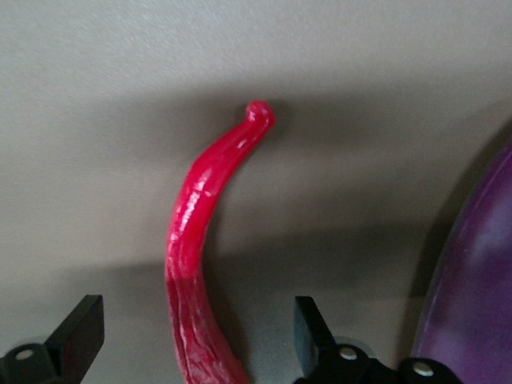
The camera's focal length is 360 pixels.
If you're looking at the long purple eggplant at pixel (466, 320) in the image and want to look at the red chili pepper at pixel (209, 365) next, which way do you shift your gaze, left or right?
Left.
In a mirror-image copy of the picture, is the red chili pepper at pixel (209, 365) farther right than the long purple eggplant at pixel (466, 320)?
Yes.
